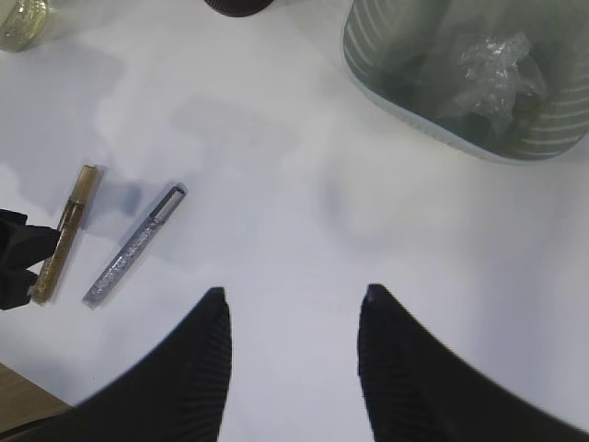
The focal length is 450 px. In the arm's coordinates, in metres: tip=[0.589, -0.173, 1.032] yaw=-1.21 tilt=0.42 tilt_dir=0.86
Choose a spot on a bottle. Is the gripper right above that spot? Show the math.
Bottle: pixel (23, 17)
Where the gripper would land: (349, 219)
Error right in the image ≈ -0.278 m
Error up in the image ≈ 0.168 m
Image right, in the arm's axes = (cos(yaw), sin(yaw)) = (cos(-1.21), sin(-1.21)) = (0.353, -0.936)
Image up, in the arm's axes = (-sin(yaw), cos(yaw)) = (0.936, 0.353)
Move = error right × image right + error up × image up = -0.278 × (0.353, -0.936) + 0.168 × (0.936, 0.353) = (0.059, 0.320) m
Goal = tip + move = (0.589, -0.173) + (0.059, 0.320) = (0.648, 0.147) m
Length of the move = √(0.059² + 0.320²) = 0.325 m
Lined up (within 0.02 m)? 0.325 ≥ 0.02, so no
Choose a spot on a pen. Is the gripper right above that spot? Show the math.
Pen: pixel (125, 258)
Where the gripper would land: (349, 219)
Error right in the image ≈ -0.187 m
Error up in the image ≈ -0.035 m
Image right, in the arm's axes = (cos(yaw), sin(yaw)) = (cos(-1.21), sin(-1.21)) = (0.353, -0.936)
Image up, in the arm's axes = (-sin(yaw), cos(yaw)) = (0.936, 0.353)
Move = error right × image right + error up × image up = -0.187 × (0.353, -0.936) + (-0.035) × (0.936, 0.353) = (-0.099, 0.163) m
Goal = tip + move = (0.589, -0.173) + (-0.099, 0.163) = (0.490, -0.010) m
Length of the move = √((-0.099)² + 0.163²) = 0.191 m
Lined up (within 0.02 m)? 0.191 ≥ 0.02, so no
